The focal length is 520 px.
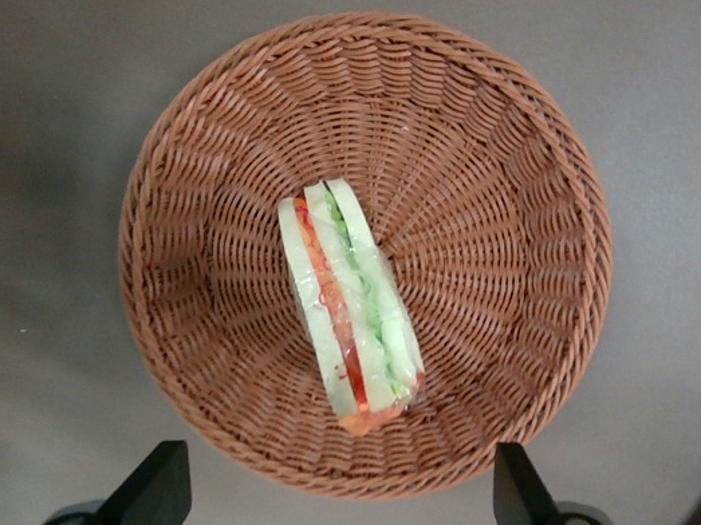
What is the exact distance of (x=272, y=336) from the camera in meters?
0.362

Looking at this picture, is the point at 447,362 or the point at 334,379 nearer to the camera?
the point at 334,379

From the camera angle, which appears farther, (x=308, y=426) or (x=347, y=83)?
(x=308, y=426)

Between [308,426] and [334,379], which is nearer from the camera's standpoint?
[334,379]

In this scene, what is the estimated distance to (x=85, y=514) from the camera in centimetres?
11.3

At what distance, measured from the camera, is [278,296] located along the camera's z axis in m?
0.355

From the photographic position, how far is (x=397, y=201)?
13.08 inches

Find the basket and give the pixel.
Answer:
(516, 222)

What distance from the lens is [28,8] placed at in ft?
1.184

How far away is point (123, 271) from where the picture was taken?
0.324 m

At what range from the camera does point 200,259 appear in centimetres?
35.9

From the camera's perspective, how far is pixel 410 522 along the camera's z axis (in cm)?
38.8

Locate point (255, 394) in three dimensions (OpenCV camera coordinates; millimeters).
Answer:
(-65, 92, 361)

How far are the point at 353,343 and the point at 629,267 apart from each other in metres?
0.209

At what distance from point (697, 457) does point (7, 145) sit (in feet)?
1.764

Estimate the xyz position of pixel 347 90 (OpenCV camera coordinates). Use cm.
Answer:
(-0.1, -10.7, 32.9)

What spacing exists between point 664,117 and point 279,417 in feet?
1.060

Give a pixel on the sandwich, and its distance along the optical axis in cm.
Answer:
[350,306], 27.0 cm

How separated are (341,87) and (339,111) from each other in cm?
1.5
